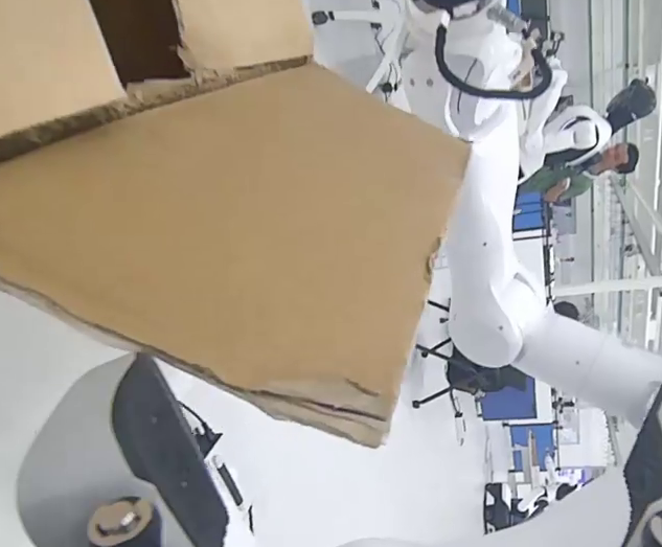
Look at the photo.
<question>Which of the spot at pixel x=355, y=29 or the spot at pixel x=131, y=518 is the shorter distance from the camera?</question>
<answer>the spot at pixel x=131, y=518</answer>
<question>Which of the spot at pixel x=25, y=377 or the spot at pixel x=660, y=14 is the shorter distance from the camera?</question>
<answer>the spot at pixel x=25, y=377</answer>
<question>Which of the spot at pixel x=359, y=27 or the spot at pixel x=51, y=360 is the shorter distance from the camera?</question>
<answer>the spot at pixel x=51, y=360</answer>
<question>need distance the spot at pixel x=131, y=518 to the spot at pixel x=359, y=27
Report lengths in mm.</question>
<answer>approximately 3195 mm</answer>
